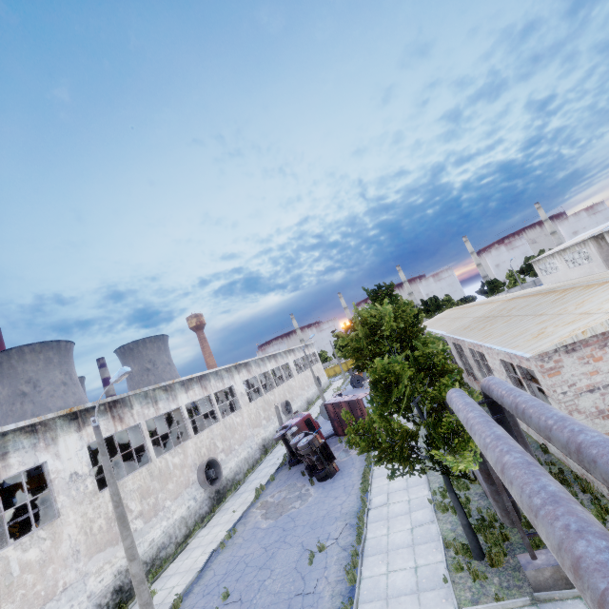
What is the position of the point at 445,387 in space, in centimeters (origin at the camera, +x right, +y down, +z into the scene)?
(467, 275, 1005)

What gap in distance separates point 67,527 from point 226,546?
7813 mm

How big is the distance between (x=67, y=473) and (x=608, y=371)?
2321cm

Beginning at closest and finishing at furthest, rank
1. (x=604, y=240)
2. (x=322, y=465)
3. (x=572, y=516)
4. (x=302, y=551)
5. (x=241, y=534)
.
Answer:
(x=572, y=516), (x=302, y=551), (x=241, y=534), (x=322, y=465), (x=604, y=240)

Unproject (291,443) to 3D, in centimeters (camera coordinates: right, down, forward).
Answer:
(-91, 986, 2155)

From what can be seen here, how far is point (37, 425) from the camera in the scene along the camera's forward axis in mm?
14867

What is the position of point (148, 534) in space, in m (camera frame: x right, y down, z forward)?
(-8.97, 13.25, 17.56)

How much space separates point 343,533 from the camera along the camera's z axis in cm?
1366

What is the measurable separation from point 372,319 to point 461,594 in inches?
676

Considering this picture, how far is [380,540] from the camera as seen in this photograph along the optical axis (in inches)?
482

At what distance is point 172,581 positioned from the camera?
50.7 ft

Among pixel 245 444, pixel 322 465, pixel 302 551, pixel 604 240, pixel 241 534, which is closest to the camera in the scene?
pixel 302 551

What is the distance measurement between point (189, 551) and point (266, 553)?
648 centimetres

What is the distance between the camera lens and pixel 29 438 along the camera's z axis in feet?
47.2

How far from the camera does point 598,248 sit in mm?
38000

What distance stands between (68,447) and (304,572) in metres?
13.1

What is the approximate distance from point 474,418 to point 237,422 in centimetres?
2709

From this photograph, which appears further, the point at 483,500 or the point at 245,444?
the point at 245,444

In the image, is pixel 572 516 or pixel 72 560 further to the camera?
pixel 72 560

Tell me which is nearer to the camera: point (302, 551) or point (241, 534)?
point (302, 551)

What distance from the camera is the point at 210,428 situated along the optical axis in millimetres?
26000

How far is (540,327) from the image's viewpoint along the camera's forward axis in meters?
12.9

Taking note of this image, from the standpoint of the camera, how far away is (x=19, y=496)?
64.1 ft
